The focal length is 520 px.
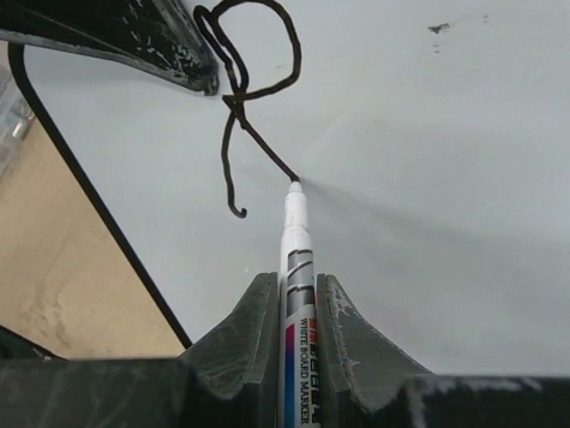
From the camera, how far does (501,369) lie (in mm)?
228

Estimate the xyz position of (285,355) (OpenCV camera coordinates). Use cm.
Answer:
(0.0, 2.9, 11.0)

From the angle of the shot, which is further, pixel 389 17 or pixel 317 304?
pixel 389 17

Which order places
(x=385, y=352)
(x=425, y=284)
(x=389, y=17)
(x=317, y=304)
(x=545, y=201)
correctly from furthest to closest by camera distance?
(x=425, y=284), (x=545, y=201), (x=389, y=17), (x=317, y=304), (x=385, y=352)

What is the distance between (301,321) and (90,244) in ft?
1.25

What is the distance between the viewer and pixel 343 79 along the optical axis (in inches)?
6.39

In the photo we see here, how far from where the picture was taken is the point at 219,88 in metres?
0.18

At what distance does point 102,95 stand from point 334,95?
8.6cm

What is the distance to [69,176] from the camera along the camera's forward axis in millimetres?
478

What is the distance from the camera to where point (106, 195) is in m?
0.22

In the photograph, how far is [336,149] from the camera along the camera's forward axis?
0.587ft

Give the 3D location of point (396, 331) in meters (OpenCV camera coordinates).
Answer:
(0.049, 0.051, 0.227)

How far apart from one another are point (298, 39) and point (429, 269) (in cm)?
10.2

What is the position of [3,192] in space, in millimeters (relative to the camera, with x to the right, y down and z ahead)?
(-270, -20, 508)

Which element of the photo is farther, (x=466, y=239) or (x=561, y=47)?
(x=466, y=239)

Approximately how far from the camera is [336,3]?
0.487ft

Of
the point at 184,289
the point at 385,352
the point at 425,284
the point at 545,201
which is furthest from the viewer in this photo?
the point at 184,289

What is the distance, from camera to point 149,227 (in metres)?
0.23

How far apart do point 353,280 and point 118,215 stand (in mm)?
105

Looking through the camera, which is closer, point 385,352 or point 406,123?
point 385,352

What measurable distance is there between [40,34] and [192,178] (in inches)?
2.84

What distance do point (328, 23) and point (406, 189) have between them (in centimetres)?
6.4

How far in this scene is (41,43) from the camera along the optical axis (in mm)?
161
